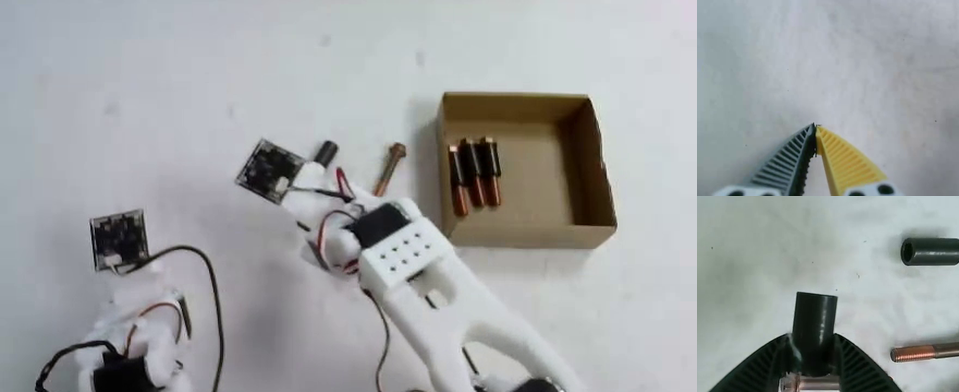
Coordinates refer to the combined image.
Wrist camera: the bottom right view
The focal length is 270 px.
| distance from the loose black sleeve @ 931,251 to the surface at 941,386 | 3.7 in |
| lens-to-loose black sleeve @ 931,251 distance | 6.6 in |
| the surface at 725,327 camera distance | 6.3 in |
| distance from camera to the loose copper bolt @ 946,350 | 7.0 in |
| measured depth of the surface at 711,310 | 6.2 in |
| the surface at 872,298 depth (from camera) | 7.0 in |
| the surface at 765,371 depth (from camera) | 4.1 in |
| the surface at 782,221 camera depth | 6.6 in |
